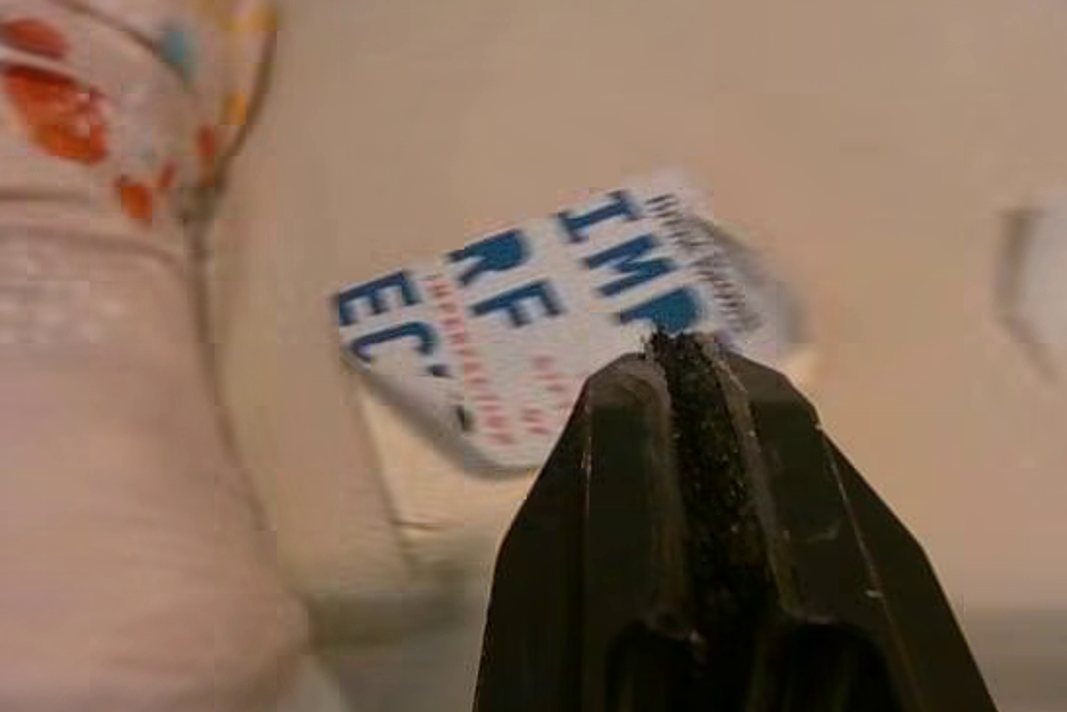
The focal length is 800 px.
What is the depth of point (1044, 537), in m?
0.321
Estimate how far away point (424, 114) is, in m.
0.443
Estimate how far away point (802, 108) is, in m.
0.437
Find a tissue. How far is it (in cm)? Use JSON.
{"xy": [1058, 246], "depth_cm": 37.5}
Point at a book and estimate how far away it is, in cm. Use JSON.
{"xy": [551, 313], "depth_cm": 36.4}
